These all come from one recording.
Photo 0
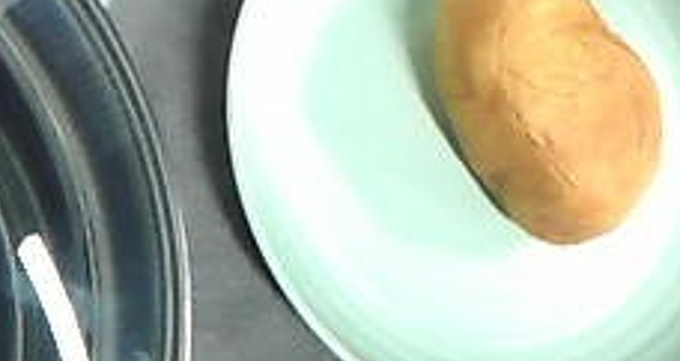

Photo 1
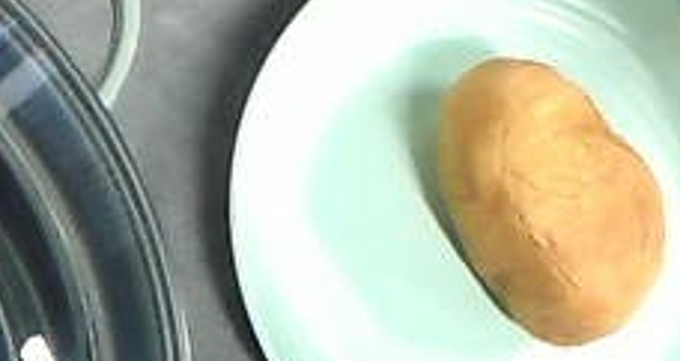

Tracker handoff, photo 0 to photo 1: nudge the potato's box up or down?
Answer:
Down
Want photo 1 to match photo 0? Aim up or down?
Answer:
Down
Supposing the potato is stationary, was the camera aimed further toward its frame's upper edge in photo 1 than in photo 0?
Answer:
Yes
